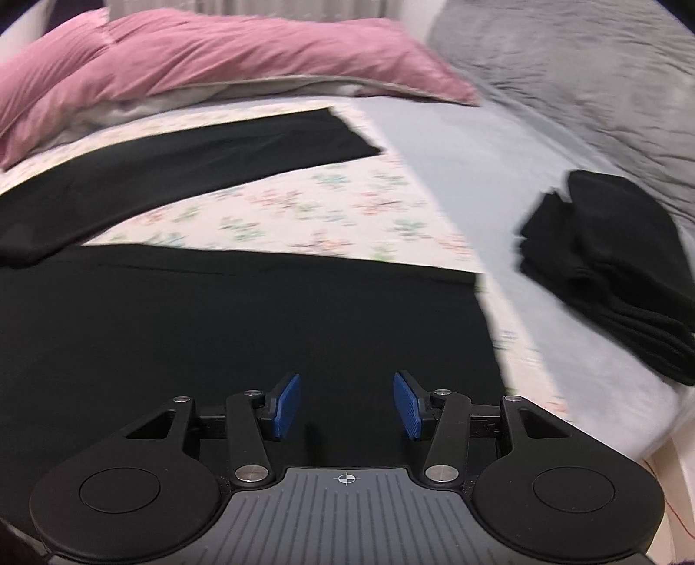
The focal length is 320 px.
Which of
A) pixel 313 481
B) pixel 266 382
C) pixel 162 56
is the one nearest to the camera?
pixel 313 481

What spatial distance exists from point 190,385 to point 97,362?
0.280ft

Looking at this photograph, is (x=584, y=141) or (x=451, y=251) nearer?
(x=451, y=251)

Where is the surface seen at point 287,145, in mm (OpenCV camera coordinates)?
(-96, -227, 434)

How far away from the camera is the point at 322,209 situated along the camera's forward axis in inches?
12.79

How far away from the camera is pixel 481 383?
208 mm

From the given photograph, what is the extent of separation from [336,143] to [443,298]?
32.7 centimetres

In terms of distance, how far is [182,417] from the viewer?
7.3 cm

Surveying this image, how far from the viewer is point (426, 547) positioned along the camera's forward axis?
0.036 m

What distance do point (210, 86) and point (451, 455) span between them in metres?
0.835

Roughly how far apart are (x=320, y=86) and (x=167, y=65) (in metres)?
0.390

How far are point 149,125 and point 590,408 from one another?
0.846 meters

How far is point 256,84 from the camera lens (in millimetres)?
623

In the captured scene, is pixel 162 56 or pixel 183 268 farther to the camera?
pixel 162 56

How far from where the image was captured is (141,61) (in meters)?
0.493

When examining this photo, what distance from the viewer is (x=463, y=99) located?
29.44 inches

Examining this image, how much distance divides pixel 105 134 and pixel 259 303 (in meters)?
0.683

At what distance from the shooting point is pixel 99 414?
6.17 inches

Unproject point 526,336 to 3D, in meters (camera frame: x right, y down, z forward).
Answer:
(0.148, 0.032, 0.243)

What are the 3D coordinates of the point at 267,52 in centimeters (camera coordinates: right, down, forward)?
(-19.9, -58.2, 58.0)

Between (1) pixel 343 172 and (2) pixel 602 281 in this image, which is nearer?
(2) pixel 602 281

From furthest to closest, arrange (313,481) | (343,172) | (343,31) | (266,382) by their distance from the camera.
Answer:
(343,31) → (343,172) → (266,382) → (313,481)

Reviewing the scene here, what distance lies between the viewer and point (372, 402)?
193 mm
